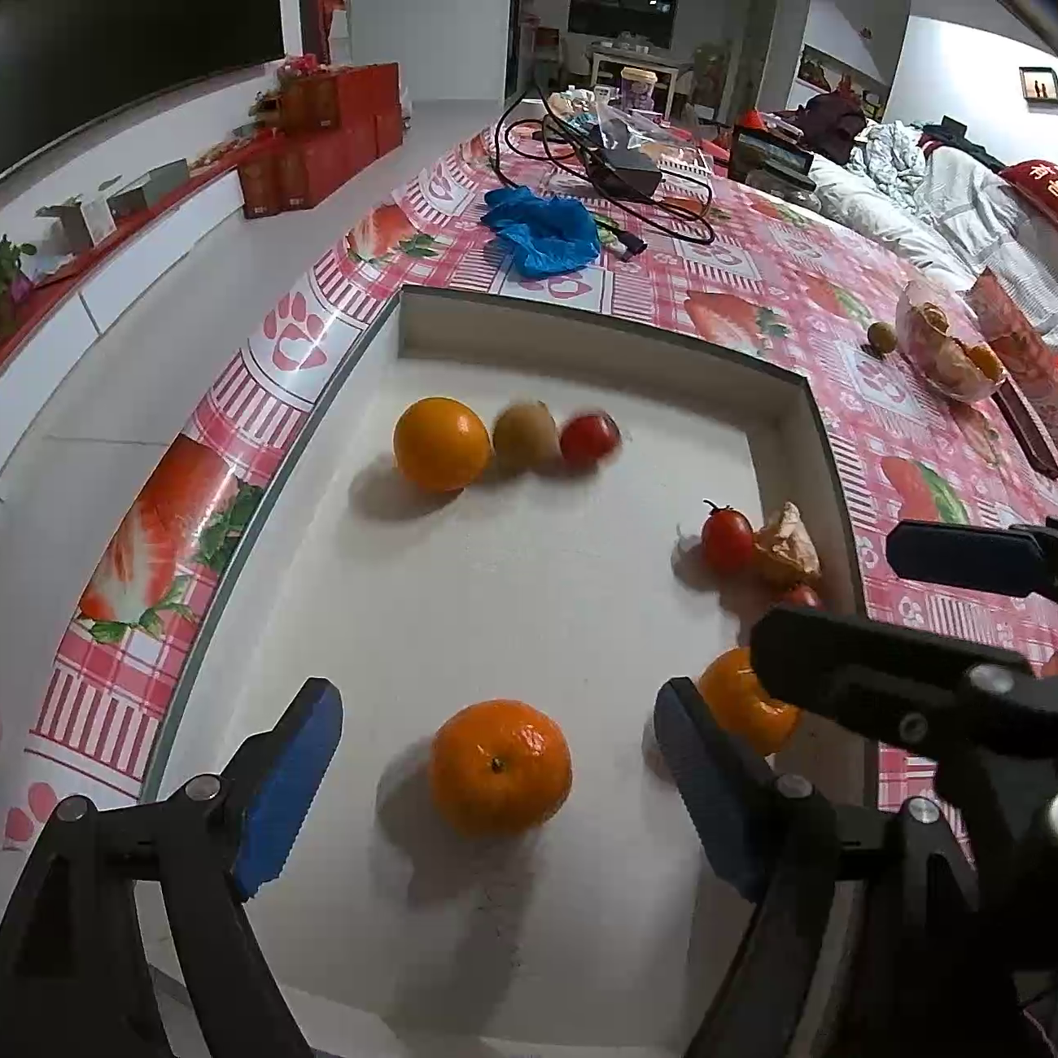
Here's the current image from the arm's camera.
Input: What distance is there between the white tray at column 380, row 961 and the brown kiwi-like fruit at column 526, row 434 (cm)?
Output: about 18.7 centimetres
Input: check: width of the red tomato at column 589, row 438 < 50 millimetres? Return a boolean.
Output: true
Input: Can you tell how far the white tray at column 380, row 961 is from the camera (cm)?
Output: about 10.8 centimetres
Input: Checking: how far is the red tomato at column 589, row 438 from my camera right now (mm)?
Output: about 190 millimetres
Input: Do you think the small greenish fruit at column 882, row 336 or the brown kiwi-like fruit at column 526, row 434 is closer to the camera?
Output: the brown kiwi-like fruit
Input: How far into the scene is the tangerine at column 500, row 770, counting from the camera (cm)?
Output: about 11.2 centimetres
